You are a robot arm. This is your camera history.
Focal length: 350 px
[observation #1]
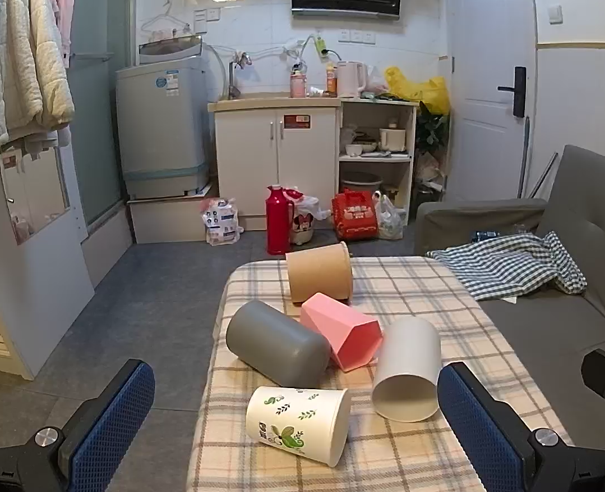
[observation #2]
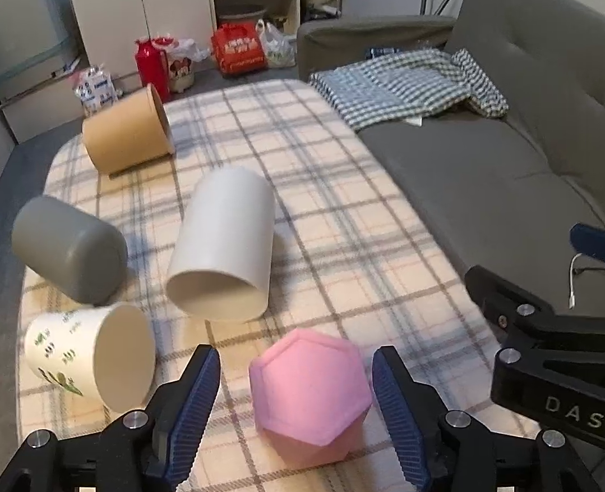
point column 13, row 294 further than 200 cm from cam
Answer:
nope
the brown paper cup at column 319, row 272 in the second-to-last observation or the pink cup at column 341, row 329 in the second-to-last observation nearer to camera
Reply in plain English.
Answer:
The pink cup is closer.
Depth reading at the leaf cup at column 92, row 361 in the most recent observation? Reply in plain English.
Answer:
The depth is 15.9 cm.
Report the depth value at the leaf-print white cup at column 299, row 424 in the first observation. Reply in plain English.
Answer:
It's about 25.2 cm away.
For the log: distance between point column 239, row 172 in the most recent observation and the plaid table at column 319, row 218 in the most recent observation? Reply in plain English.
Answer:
About 9.1 cm apart.
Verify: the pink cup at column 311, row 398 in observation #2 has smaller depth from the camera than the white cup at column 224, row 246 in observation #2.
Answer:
yep
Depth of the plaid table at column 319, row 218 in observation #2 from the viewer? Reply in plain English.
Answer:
It's about 31.4 cm away.
